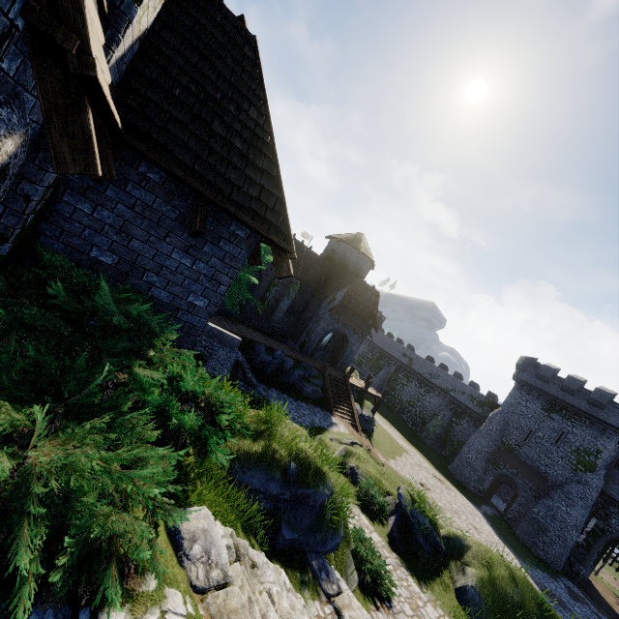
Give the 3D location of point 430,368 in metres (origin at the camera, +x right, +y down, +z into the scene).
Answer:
(19.51, 9.56, 49.75)

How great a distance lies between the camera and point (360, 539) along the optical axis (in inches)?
405

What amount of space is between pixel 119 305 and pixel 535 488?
140ft

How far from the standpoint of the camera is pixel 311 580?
6.09 m

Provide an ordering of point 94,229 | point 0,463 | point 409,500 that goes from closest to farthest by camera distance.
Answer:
point 0,463, point 94,229, point 409,500

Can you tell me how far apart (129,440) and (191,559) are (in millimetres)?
1328

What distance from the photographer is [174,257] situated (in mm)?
5281

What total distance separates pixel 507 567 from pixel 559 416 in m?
27.4

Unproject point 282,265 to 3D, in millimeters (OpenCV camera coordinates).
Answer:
(-481, -795, 5594)

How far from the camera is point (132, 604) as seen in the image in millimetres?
2330

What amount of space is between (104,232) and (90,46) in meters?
3.49

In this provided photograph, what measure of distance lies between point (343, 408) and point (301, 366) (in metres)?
5.27

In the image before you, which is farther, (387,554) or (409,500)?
(409,500)

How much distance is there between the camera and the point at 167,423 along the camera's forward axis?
12.9 ft

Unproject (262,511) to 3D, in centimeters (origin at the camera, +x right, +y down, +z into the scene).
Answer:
(-97, 415, 637)

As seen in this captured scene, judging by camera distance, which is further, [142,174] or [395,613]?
[395,613]

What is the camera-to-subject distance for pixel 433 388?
48.2 meters

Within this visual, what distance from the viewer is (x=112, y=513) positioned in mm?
2354

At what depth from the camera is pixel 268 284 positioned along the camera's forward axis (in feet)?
94.3

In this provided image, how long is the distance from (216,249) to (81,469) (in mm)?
4043

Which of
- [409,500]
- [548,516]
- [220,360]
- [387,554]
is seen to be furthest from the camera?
[548,516]

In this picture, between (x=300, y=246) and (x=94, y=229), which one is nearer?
(x=94, y=229)

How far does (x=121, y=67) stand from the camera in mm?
3859
